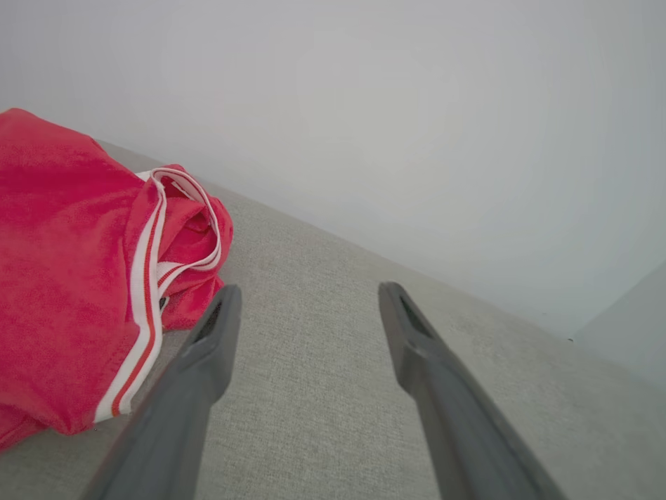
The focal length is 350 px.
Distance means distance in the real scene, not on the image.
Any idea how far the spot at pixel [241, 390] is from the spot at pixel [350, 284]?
~173 millimetres.

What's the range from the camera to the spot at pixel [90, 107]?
~488 millimetres.

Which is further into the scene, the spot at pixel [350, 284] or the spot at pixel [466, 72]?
The spot at pixel [466, 72].

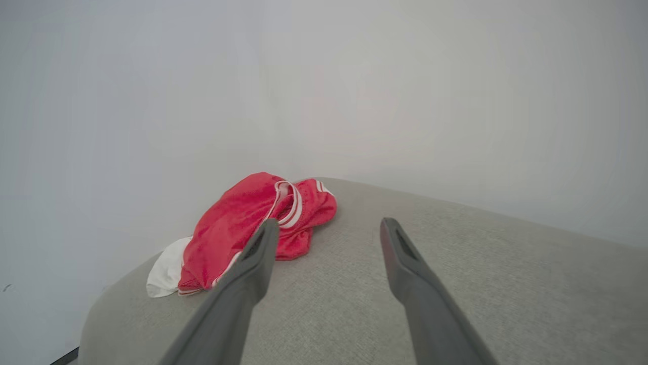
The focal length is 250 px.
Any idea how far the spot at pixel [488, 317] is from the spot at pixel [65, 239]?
~975 millimetres.

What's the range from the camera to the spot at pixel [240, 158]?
~962 millimetres.

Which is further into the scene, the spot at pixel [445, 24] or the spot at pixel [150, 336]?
The spot at pixel [445, 24].

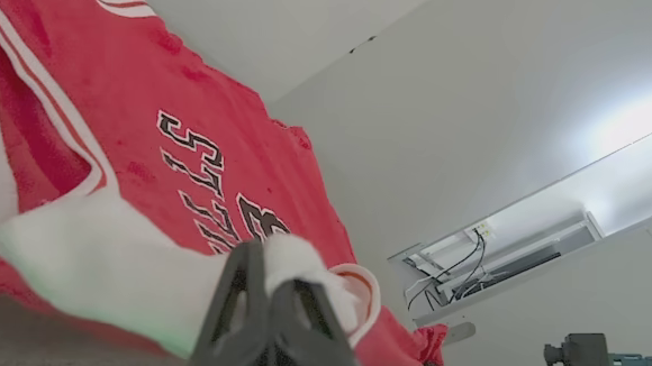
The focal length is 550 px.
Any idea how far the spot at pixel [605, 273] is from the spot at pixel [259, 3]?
~1025 millimetres.

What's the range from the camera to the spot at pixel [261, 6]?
~681 millimetres.

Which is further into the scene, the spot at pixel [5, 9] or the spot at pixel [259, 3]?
The spot at pixel [259, 3].

